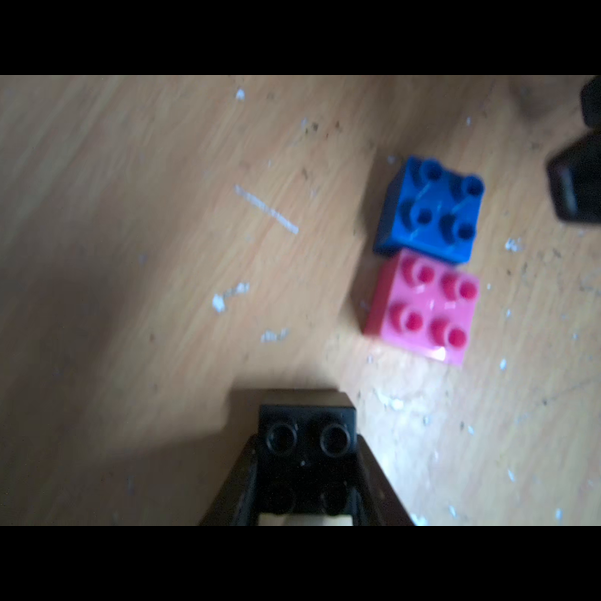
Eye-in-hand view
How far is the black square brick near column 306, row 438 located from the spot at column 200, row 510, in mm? 49 mm
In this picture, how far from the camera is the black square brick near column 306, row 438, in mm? 81 mm
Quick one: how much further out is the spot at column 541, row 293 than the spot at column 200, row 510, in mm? 24 mm
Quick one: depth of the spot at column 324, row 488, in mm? 78 mm
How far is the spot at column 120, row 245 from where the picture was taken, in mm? 96 mm
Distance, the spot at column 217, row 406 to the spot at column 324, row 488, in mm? 45 mm
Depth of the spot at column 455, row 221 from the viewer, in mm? 88 mm
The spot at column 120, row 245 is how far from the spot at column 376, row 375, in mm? 111 mm
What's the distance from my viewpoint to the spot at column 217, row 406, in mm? 94 mm
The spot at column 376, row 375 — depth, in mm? 102 mm
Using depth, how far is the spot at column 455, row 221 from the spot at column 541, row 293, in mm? 65 mm
